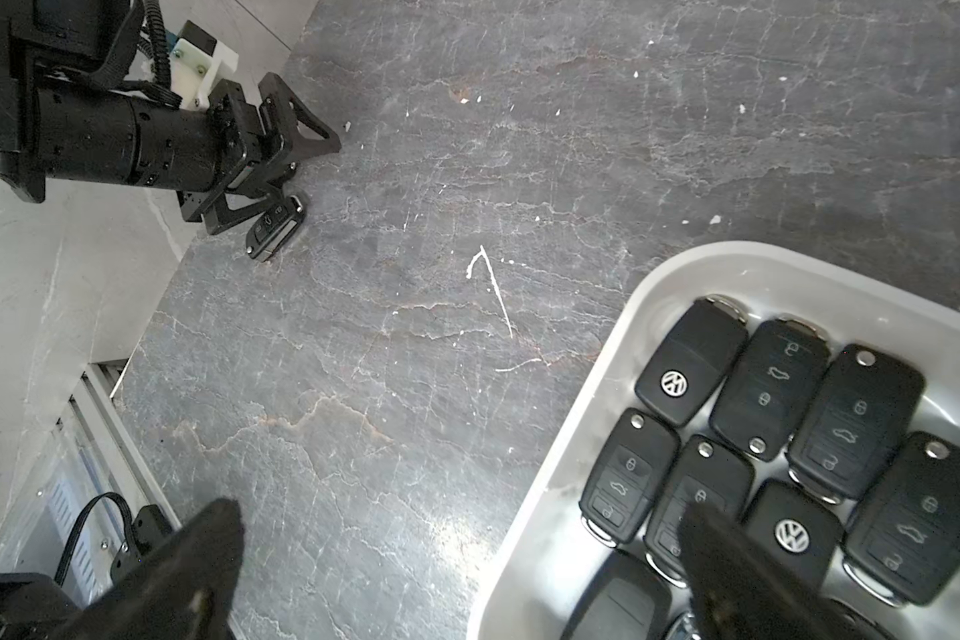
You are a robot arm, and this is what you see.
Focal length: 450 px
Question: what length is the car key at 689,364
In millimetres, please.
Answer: Around 70 mm long.

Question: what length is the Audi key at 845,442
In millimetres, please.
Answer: Around 68 mm long.

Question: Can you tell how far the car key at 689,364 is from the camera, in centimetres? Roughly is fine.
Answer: The car key at 689,364 sits about 24 cm away.

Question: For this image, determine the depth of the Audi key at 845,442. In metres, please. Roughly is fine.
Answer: Around 0.20 m.

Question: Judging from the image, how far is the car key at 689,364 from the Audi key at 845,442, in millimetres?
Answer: About 69 mm.

